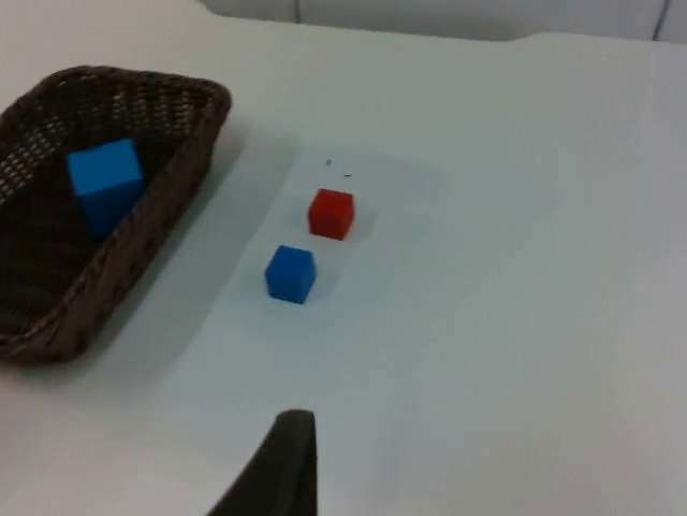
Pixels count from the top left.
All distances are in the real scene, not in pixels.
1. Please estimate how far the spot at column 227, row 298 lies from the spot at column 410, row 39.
38.9 centimetres
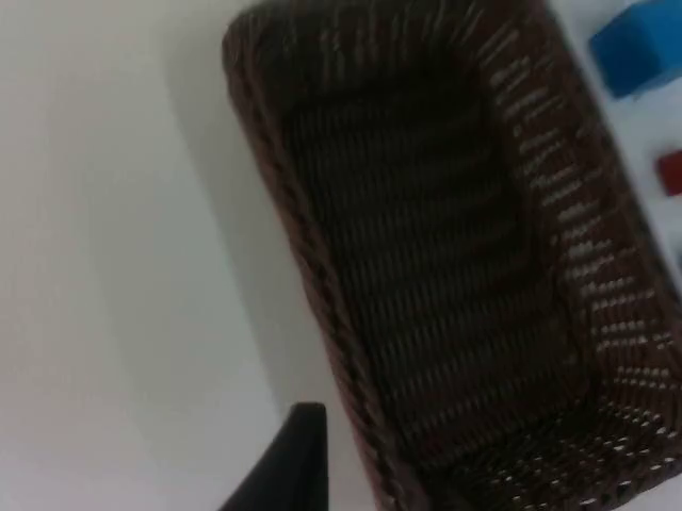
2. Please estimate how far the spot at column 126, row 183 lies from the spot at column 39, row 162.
4.2 centimetres
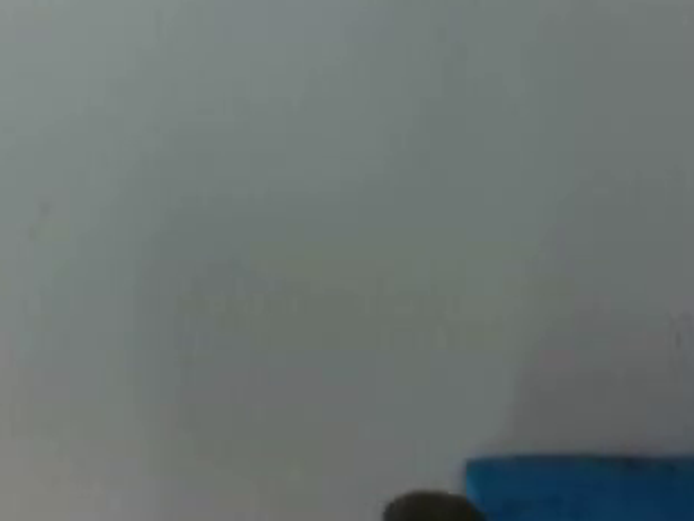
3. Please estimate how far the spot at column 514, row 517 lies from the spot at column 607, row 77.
4.7 centimetres
